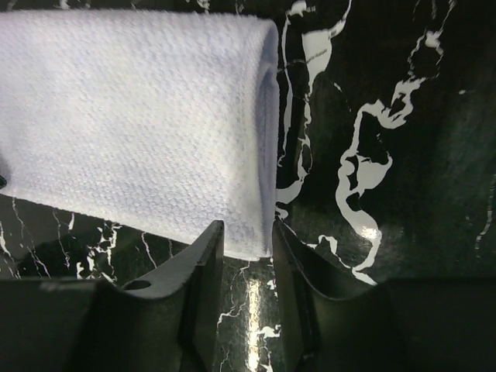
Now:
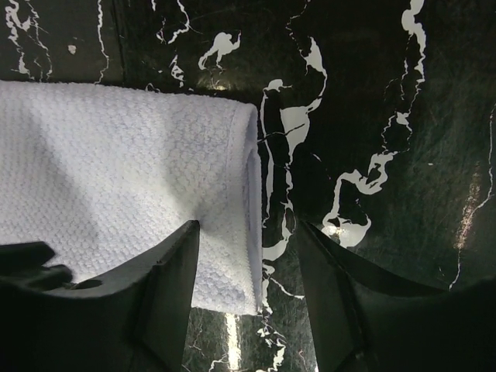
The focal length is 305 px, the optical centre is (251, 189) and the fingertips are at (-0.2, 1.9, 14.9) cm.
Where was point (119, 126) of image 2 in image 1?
[143, 43]
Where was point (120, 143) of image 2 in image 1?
[142, 61]
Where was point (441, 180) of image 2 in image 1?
[473, 111]
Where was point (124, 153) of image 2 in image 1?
[145, 71]
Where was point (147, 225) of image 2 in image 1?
[165, 157]
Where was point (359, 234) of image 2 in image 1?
[379, 174]
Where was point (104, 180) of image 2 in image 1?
[127, 109]
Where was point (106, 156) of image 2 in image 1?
[130, 78]
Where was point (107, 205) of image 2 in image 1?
[129, 137]
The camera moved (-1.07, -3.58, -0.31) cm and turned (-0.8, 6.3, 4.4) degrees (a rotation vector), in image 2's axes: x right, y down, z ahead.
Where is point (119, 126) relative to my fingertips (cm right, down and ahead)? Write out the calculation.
Match in image 1: (143, 43)
Lens distortion: small
Corrected for the turn = (143, 43) rotated by (0.8, -6.3, -4.4) degrees = (91, 41)
Shift in y = 41 - 126 = -85 px
Pixels from centre = 41 - 189 = -148 px
Depth = (focal length * move down - pixels from centre * move ahead) / shift = (305 * (-3.58) - (-148) * (-0.31)) / (-85) = (-1091.9 - 45.88) / (-85) = -1137.78 / (-85) = 13.4 cm
Right of the camera = (x - centre x) * depth / focal length = (119 - 251) * 13.4 / 305 = -5.8 cm
Down from the camera = (y - centre y) * depth / focal length = (126 - 189) * 13.4 / 305 = -2.8 cm
From the fingertips = (right, down, depth) - fingertips = (-5.8, -2.8, 13.4) - (-0.2, 1.9, 14.9) = (-5.6, -4.7, -1.5) cm
Between the fingers? no
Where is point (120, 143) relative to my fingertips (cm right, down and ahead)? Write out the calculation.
Match in image 1: (142, 61)
Lens distortion: small
Corrected for the turn = (142, 61) rotated by (0.8, -6.3, -4.4) degrees = (91, 60)
Shift in y = 60 - 143 = -83 px
Pixels from centre = 60 - 189 = -129 px
Depth = (focal length * move down - pixels from centre * move ahead) / shift = (305 * (-3.58) - (-129) * (-0.31)) / (-83) = (-1091.9 - 39.99) / (-83) = -1131.89 / (-83) = 13.6 cm
Right of the camera = (x - centre x) * depth / focal length = (120 - 251) * 13.6 / 305 = -5.8 cm
Down from the camera = (y - centre y) * depth / focal length = (143 - 189) * 13.6 / 305 = -2.1 cm
From the fingertips = (right, down, depth) - fingertips = (-5.8, -2.1, 13.6) - (-0.2, 1.9, 14.9) = (-5.6, -4.0, -1.3) cm
Between the fingers? no
